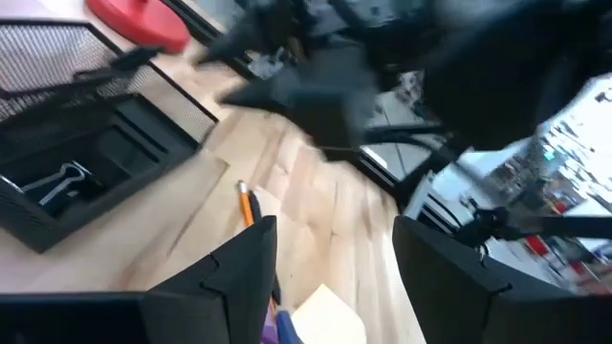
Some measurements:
<question>Along the viewing direction, how far away is point (x=120, y=29)? No need to be exact. Tell me briefly.</question>
<answer>Looks like 44 centimeters.</answer>
<question>Estimate the distance between the camera and point (x=515, y=128). No need to be exact. Tell me briefly.</question>
<answer>14 centimeters or so.</answer>
<question>Give me the range from the camera to point (x=501, y=131). No need to be exact. Tell me briefly.</question>
<answer>Close to 14 centimeters.</answer>
